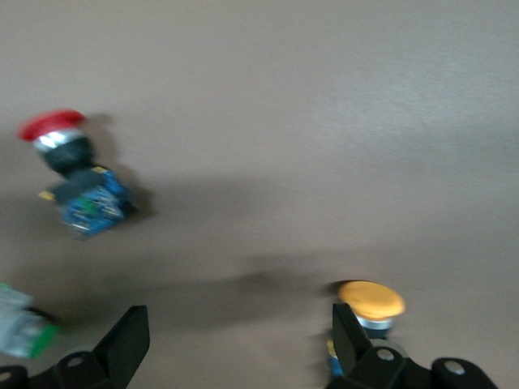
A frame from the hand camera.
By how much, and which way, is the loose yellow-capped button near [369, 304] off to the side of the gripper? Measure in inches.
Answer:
Right 3in.
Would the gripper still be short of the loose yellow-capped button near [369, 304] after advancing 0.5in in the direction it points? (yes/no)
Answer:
Yes.
